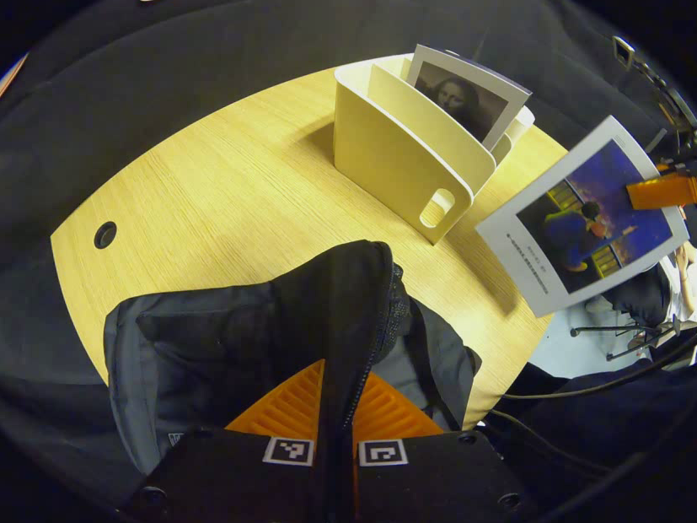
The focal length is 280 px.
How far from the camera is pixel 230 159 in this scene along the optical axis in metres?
0.409

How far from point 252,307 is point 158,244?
0.217 m

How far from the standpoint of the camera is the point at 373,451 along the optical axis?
0.063m

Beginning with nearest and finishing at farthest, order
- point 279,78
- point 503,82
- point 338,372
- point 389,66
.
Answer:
point 338,372, point 503,82, point 389,66, point 279,78

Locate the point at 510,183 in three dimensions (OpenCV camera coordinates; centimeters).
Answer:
(32.4, -17.4, 44.6)

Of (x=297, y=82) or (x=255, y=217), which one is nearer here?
(x=255, y=217)

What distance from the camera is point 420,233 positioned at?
0.388 m

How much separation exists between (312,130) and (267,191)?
0.176m

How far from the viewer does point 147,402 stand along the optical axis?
0.639 ft

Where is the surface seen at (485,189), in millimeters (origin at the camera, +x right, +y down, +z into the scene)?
(252, -148, 433)

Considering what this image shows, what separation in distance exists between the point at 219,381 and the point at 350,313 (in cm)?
21.1

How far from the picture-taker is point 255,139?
16.91 inches

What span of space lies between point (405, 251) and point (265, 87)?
0.535 meters

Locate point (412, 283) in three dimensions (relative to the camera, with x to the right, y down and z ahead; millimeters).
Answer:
(88, 33, 361)

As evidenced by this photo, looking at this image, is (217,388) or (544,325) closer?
(217,388)

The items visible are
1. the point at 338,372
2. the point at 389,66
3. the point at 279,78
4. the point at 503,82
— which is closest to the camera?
the point at 338,372

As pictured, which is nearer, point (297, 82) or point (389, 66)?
point (389, 66)

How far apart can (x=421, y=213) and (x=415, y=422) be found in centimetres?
35.2

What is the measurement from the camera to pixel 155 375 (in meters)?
0.222

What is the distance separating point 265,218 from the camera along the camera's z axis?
37.2 centimetres

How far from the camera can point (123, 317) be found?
0.753ft

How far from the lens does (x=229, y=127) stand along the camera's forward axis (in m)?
0.439

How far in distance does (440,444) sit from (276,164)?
1.481 ft
